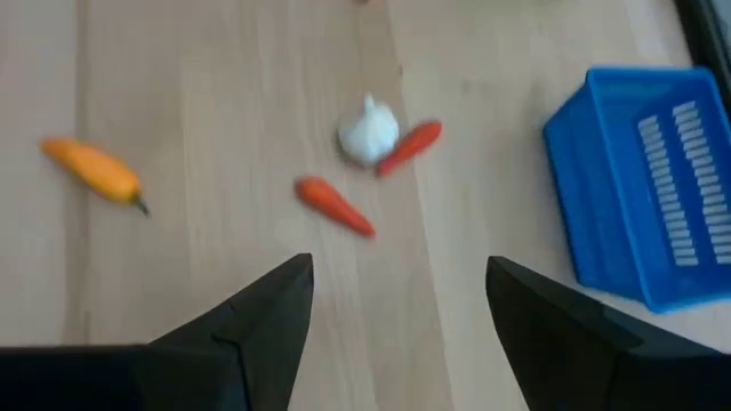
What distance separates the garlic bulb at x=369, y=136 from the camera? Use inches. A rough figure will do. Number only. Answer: 8
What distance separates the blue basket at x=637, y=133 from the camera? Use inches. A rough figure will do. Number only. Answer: 12
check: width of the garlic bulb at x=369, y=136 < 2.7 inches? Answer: Yes
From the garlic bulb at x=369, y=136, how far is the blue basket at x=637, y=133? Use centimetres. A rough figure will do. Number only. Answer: 24
